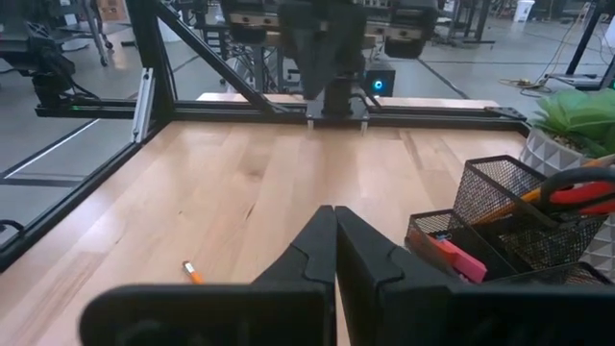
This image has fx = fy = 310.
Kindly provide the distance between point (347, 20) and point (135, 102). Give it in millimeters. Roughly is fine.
592
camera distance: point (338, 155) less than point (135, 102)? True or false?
true
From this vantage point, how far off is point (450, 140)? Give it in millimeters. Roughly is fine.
583
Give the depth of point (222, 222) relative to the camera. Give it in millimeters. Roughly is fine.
381
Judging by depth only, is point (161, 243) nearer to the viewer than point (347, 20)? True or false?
false
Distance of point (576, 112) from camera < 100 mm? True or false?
false
